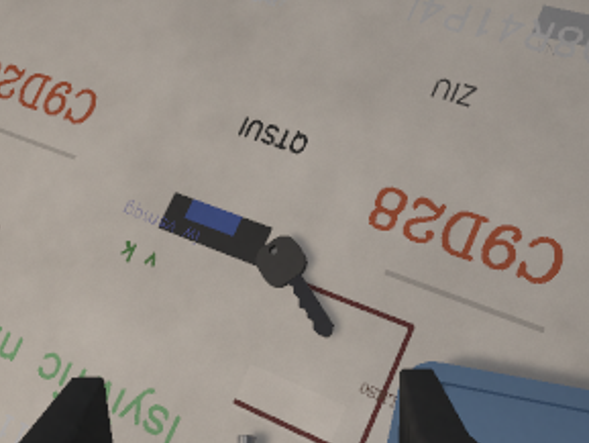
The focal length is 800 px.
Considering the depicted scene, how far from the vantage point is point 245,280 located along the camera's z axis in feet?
1.14

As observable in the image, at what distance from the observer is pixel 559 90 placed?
332mm

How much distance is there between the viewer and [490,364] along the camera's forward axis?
303 millimetres

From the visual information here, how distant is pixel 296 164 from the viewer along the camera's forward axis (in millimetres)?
359

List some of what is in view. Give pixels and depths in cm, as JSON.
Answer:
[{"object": "key", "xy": [290, 274], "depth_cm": 33.8}]

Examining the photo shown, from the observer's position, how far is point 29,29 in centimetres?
43.8

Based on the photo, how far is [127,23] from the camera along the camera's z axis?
0.42m
